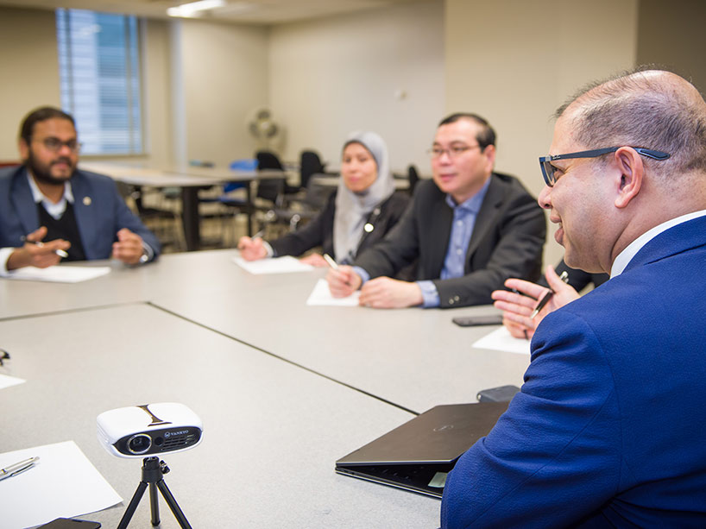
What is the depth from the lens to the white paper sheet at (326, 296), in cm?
235.2
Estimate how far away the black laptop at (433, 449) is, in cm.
112.6
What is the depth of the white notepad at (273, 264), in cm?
293.6
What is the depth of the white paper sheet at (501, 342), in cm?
184.0
